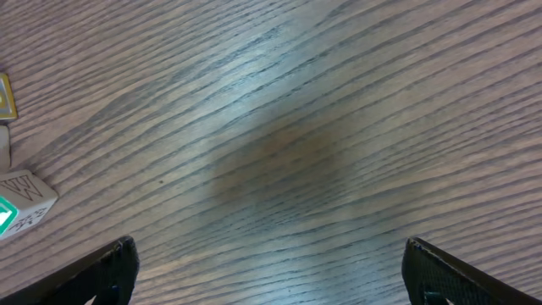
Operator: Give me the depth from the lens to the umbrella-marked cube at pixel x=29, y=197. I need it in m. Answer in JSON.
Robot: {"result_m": 0.178}
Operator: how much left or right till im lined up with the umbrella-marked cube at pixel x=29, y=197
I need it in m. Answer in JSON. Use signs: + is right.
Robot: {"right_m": -0.157}
